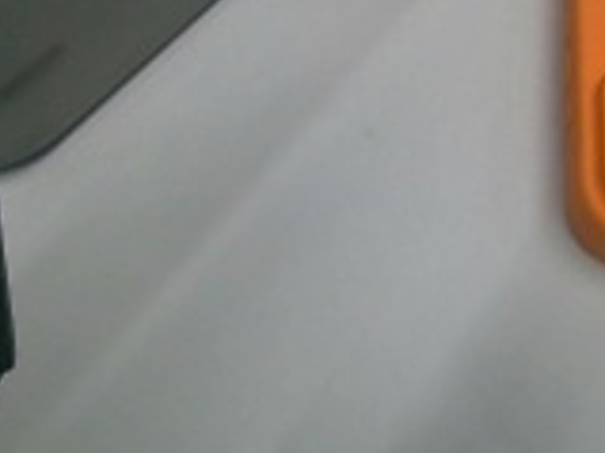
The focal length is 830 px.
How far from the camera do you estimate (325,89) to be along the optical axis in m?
0.19

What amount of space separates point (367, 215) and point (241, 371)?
43mm

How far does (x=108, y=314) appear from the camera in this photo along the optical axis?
0.537ft

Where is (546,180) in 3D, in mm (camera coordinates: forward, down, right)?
(182, -10, 55)

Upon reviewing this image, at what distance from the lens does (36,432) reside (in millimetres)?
152

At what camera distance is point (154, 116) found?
188mm

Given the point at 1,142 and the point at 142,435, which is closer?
the point at 142,435

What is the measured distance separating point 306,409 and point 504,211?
0.200 ft

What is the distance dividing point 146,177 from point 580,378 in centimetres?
9.8

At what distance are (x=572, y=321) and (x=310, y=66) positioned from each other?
8.4 centimetres

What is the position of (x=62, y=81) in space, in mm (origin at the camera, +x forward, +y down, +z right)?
(189, -33, -55)

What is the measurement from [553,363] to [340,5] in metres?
0.10

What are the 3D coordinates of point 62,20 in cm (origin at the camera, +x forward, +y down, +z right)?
(20.0, -5.0, -5.8)

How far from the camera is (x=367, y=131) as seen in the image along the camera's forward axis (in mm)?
187

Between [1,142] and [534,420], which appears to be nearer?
[534,420]

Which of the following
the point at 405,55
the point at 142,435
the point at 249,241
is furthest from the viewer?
the point at 405,55

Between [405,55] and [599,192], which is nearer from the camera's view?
[599,192]

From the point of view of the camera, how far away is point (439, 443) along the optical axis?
0.502 feet

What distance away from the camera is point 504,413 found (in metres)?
0.16

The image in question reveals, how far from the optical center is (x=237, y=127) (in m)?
0.19

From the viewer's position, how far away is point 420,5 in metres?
0.21

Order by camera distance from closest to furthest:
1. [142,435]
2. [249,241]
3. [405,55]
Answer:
1. [142,435]
2. [249,241]
3. [405,55]
